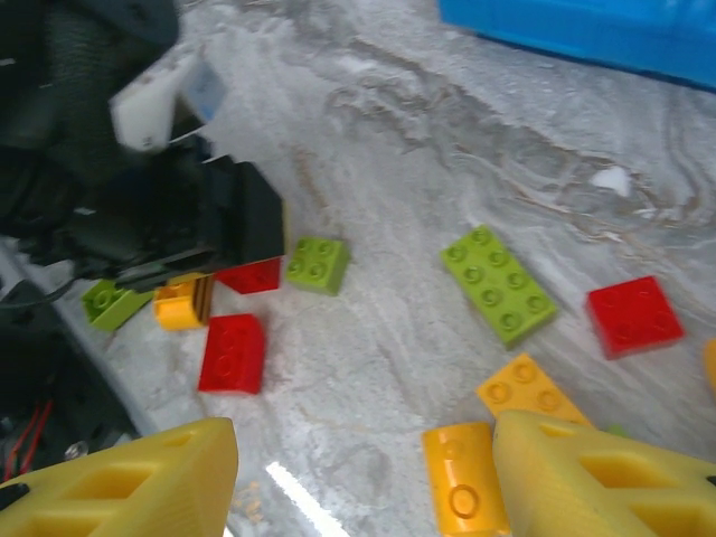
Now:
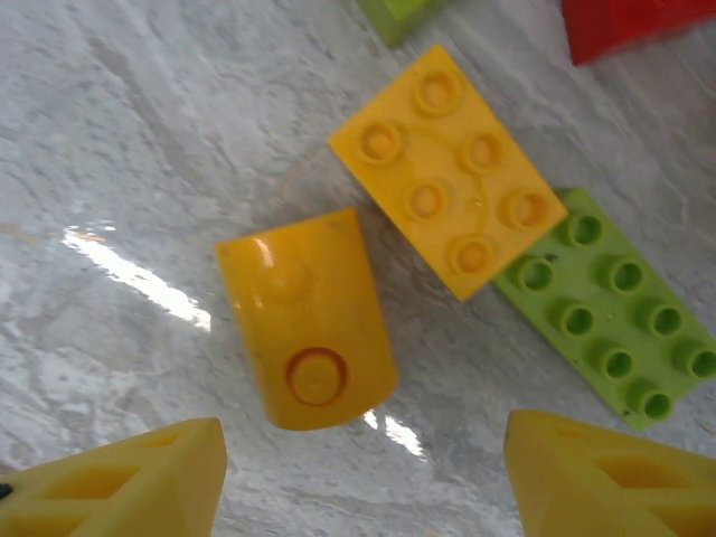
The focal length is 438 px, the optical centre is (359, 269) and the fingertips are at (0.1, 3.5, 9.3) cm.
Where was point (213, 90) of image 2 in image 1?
[425, 366]
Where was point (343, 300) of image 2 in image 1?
[478, 464]
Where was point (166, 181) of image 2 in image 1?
[399, 406]
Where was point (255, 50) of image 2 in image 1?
[445, 350]
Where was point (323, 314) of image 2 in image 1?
[469, 469]
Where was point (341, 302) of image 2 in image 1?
[477, 465]
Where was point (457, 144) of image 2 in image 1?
[535, 395]
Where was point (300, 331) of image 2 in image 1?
[457, 475]
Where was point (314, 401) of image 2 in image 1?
[463, 512]
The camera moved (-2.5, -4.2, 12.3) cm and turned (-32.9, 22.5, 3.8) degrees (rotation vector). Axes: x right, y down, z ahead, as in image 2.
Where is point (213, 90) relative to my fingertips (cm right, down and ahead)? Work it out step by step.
Match in image 1: (425, 366)
Lens distortion: small
With the camera's turn undone = (425, 366) rotated by (32.9, -22.5, -3.8) degrees = (242, 103)
Shift in x = 242 - 213 = 29 px
Pixels from centre = 242 - 359 = -117 px
Depth = (focal length × move right - pixels from centre × move ahead) / shift = (438 × (-2.5) - (-117) × 12.3) / 29 = (-1095 - (-1439.1)) / 29 = 344.1 / 29 = 11.9 cm
Right of the camera = (x - centre x) × depth / focal length = (213 - 359) × 11.9 / 438 = -4.0 cm
Down from the camera = (y - centre y) × depth / focal length = (90 - 269) × 11.9 / 438 = -4.9 cm
Offset = (right, down, depth) - fingertips = (-4.0, -4.9, 11.9) - (0.1, 3.5, 9.3) = (-4.1, -8.4, 2.6) cm
Is that point where the fingertips would close? no
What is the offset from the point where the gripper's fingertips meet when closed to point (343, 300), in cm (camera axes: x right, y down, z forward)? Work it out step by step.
Match in image 1: (478, 464)
Lens distortion: small
With the camera's turn undone = (478, 464) rotated by (32.9, -22.5, -3.8) degrees = (299, 194)
Shift in y = 194 - 300 = -106 px
Pixels from centre = 194 - 269 = -75 px
Depth = (focal length × move down - pixels from centre × move ahead) / shift = (438 × (-4.2) - (-75) × 12.3) / (-106) = (-1839.6 - (-922.5)) / (-106) = -917.1 / (-106) = 8.7 cm
Right of the camera = (x - centre x) × depth / focal length = (343 - 359) × 8.7 / 438 = -0.3 cm
Down from the camera = (y - centre y) × depth / focal length = (300 - 269) × 8.7 / 438 = 0.6 cm
Offset = (right, down, depth) - fingertips = (-0.3, 0.6, 8.7) - (0.1, 3.5, 9.3) = (-0.4, -2.9, -0.6) cm
Is that point where the fingertips would close? no
